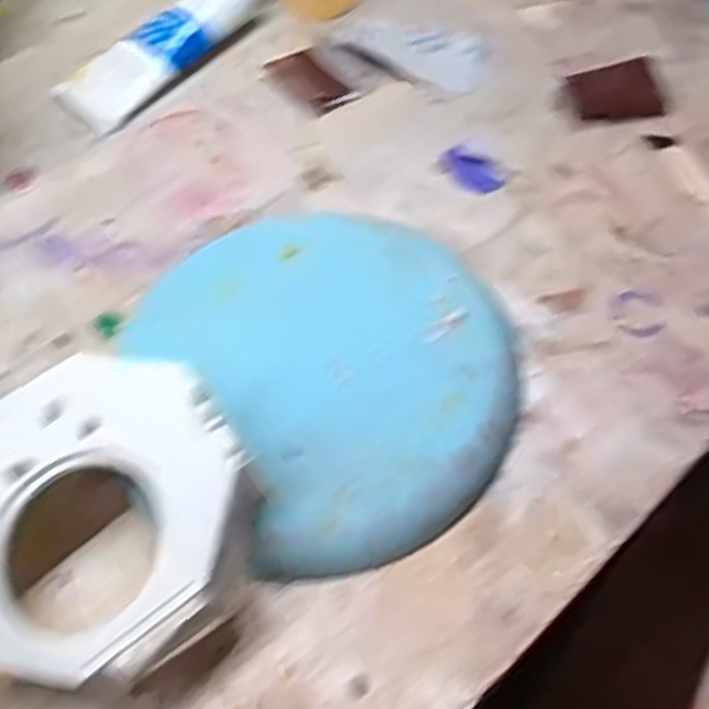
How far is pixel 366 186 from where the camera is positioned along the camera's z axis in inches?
19.03

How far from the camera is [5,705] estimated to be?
13.98 inches

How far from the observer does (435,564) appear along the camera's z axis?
0.368 meters

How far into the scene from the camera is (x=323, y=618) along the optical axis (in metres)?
0.361

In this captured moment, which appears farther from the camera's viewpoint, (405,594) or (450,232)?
(450,232)

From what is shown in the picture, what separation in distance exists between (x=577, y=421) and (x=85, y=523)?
0.707 feet

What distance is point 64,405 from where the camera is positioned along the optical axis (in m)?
0.368

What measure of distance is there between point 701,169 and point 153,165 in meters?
0.306

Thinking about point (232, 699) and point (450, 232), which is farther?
point (450, 232)

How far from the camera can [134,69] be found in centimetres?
53.6

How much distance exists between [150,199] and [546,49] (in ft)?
0.861

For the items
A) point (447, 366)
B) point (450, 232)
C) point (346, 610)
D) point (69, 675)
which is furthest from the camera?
point (450, 232)

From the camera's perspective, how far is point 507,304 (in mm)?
433

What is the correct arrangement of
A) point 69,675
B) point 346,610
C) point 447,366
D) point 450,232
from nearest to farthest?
1. point 69,675
2. point 346,610
3. point 447,366
4. point 450,232

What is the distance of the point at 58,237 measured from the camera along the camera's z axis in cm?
47.9

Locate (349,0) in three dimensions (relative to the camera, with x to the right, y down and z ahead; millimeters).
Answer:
(-4, -234, 573)

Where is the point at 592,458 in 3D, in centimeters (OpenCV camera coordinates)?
(10.3, 4.4, 38.8)

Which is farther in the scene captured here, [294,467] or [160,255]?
[160,255]

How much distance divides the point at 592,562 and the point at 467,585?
5.1 centimetres

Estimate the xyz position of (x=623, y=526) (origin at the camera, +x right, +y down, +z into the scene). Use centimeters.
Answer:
(11.0, 7.0, 37.1)

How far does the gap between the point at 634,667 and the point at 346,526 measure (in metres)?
0.206

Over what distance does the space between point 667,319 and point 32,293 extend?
315 mm

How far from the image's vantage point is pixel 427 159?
493 mm
